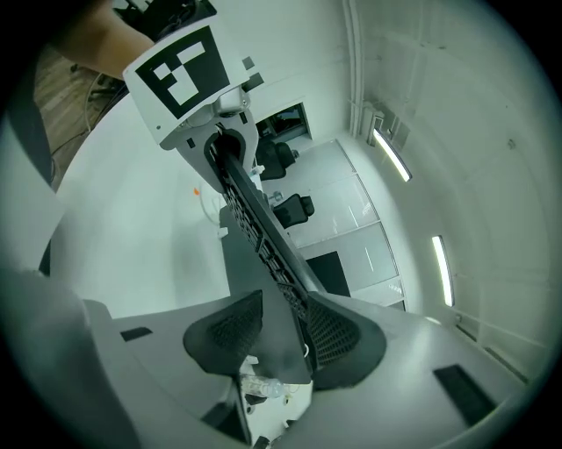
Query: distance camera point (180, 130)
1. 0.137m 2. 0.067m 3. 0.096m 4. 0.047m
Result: 3
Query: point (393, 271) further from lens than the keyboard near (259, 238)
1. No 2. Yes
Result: 2
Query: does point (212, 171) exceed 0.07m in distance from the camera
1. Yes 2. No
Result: 1
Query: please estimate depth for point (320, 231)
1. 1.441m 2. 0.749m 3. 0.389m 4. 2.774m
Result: 4
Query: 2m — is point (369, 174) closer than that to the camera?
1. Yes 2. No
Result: 2
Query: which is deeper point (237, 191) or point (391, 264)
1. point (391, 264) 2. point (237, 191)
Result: 1
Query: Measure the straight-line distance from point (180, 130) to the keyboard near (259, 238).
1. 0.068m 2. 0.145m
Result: 2
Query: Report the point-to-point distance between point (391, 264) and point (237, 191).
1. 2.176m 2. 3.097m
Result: 2
